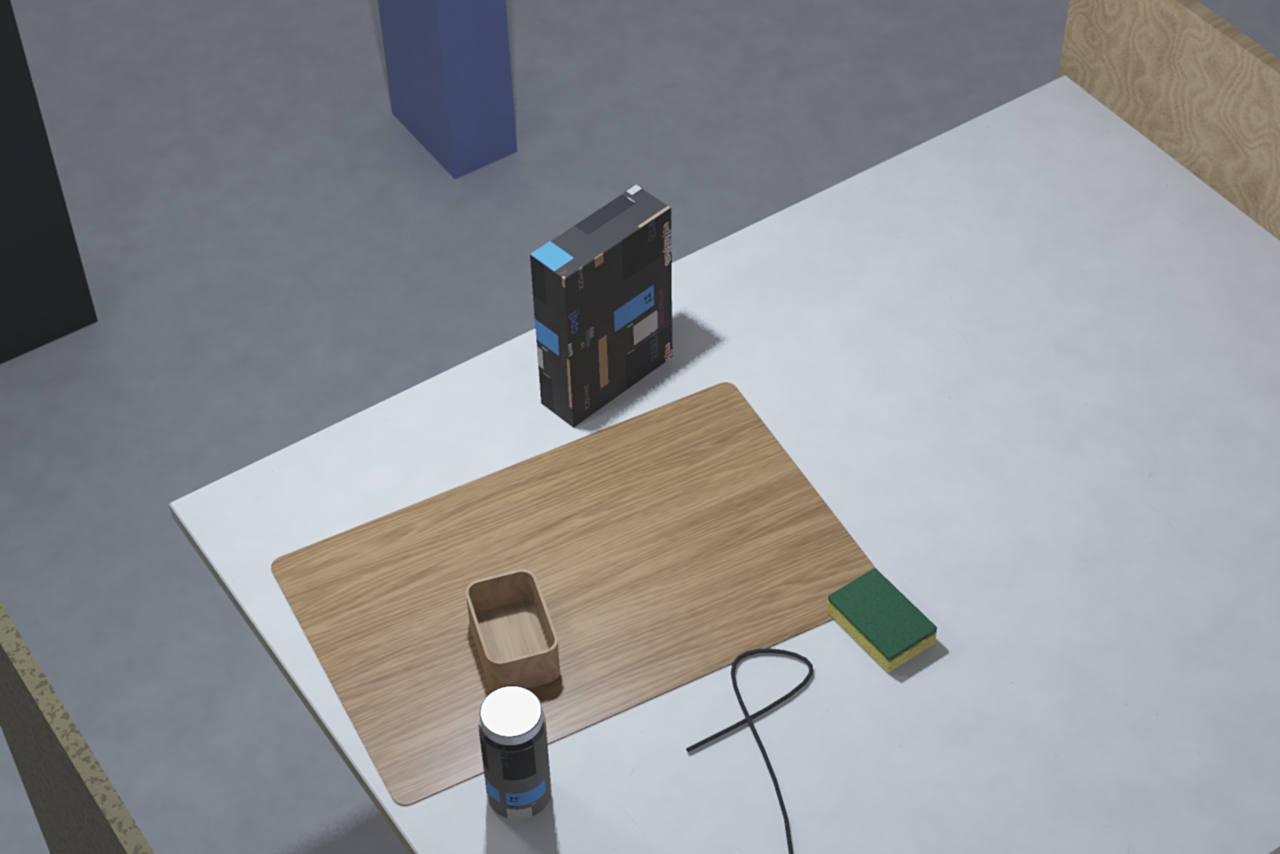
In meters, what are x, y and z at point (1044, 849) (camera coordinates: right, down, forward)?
(0.393, 0.411, 2.197)

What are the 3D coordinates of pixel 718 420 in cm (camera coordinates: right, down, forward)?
(9.0, -0.7, 258.7)

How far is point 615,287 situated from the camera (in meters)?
2.49

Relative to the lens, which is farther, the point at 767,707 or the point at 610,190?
the point at 610,190

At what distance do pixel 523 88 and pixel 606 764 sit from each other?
2399mm

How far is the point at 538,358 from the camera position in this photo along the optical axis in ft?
8.39

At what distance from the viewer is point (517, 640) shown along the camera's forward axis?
237.4 centimetres

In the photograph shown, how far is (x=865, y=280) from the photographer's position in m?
2.74

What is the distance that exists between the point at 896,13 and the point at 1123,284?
6.465 ft

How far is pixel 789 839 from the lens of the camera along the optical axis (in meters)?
2.20

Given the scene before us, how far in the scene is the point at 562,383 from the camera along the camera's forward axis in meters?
2.55

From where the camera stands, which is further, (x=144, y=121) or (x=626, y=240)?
(x=144, y=121)

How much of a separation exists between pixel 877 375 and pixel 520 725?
0.72 meters

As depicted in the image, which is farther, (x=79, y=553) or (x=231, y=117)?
(x=231, y=117)

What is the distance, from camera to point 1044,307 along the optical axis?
2.71 m

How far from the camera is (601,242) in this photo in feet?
8.04

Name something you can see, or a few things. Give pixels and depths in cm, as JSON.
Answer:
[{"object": "sponge", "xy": [882, 619], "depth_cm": 235.5}, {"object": "box", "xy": [603, 304], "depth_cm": 249.3}]

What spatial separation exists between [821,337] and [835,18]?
6.687 feet
